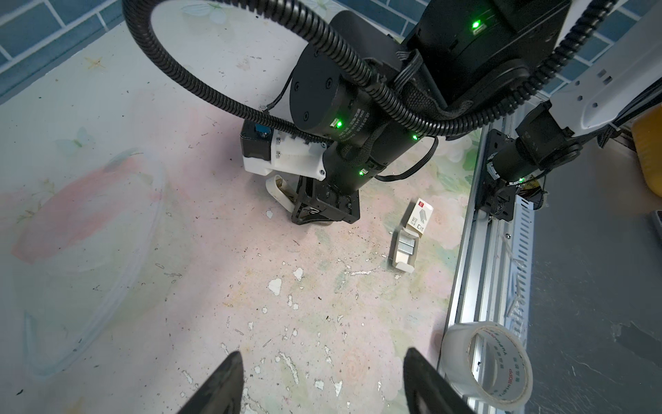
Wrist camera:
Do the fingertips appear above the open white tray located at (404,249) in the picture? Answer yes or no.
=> no
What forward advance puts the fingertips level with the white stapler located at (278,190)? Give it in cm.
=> 22.9 cm
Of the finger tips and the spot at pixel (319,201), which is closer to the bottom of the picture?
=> the finger tips
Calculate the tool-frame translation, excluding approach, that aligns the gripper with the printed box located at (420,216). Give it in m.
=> right: 0.167 m; down: 0.072 m
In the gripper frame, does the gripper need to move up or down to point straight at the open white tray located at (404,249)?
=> down
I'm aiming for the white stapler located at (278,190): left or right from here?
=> left
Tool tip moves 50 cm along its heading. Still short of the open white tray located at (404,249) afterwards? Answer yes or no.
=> no
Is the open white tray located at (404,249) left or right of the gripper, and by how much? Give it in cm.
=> right: 13.5 cm
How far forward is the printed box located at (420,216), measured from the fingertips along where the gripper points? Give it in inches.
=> 11.2 in
